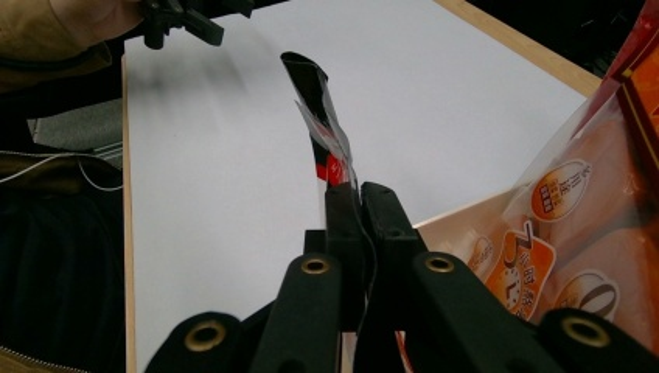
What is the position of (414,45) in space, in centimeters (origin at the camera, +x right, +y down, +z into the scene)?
(12.3, -20.2, 48.5)

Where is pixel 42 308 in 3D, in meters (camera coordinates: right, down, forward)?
(-0.265, 0.113, 0.311)

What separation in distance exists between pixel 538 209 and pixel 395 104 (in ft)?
0.82

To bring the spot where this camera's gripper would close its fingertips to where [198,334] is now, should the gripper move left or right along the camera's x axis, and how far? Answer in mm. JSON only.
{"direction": "left", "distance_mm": 30}

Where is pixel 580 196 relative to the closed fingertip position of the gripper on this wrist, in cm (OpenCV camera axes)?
(10.8, -0.2, 4.4)

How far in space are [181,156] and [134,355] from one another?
205mm

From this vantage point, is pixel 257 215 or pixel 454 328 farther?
pixel 257 215

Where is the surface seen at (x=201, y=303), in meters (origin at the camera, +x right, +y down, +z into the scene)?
(-0.100, 0.092, 0.264)

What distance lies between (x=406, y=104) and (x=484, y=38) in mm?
195

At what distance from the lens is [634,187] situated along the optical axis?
0.13m

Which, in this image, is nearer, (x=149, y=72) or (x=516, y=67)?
(x=516, y=67)

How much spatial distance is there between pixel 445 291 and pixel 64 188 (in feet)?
1.70

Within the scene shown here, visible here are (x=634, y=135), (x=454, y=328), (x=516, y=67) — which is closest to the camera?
(x=454, y=328)

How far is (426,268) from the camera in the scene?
2.71 inches

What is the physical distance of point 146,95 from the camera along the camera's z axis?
0.45 meters

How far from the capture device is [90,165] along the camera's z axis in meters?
0.47

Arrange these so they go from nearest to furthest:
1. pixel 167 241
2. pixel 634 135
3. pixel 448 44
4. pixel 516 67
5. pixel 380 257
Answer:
pixel 380 257
pixel 634 135
pixel 167 241
pixel 516 67
pixel 448 44

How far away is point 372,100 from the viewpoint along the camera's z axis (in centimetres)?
41.1

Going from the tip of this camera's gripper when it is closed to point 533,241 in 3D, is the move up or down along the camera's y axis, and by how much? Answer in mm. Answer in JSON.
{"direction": "down", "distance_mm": 22}

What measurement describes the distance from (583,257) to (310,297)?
0.445 ft

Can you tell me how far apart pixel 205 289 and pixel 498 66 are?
0.43 meters

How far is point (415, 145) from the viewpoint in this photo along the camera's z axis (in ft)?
1.17

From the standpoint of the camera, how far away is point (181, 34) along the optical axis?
0.55m

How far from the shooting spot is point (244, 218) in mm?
314

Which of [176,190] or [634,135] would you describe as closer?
[634,135]

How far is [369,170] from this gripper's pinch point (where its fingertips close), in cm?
23.1

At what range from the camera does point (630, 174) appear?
0.446 ft
